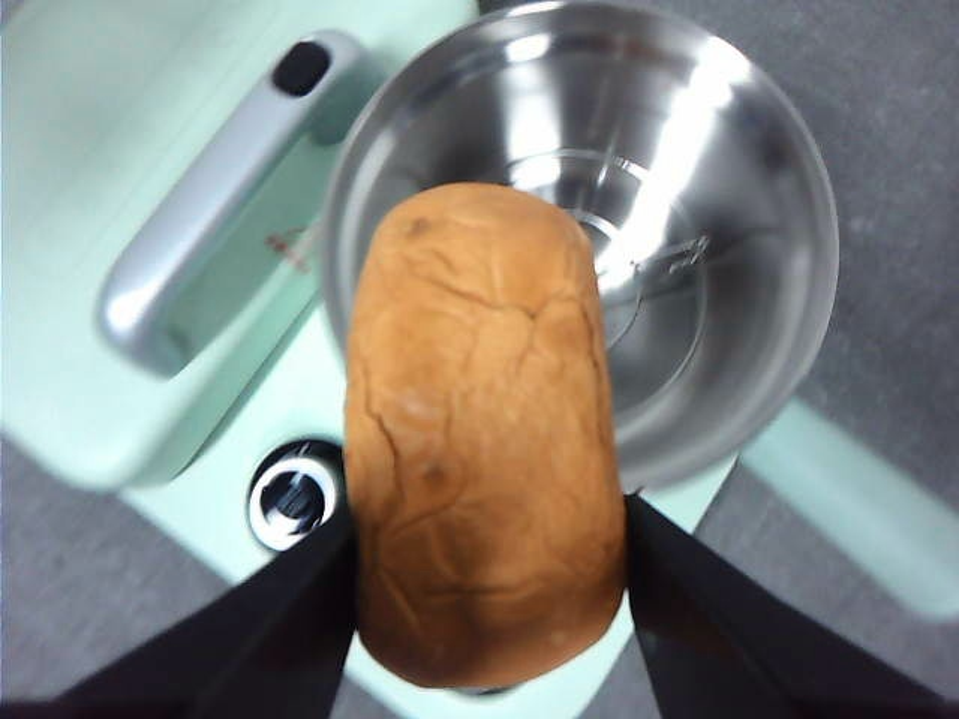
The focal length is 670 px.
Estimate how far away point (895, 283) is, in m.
0.338
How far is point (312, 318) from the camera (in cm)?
28.9
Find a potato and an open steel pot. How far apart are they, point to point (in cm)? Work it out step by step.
Potato: pixel (483, 435), depth: about 10.1 cm
Open steel pot: pixel (719, 225), depth: about 23.6 cm
Difference in the image plane: about 9.9 cm
Depth difference = 23.6 - 10.1 = 13.5 cm
Distance = sqrt(difference in the image plane^2 + depth difference^2) = sqrt(9.9^2 + 13.5^2) = 16.7 cm
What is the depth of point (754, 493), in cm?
32.5
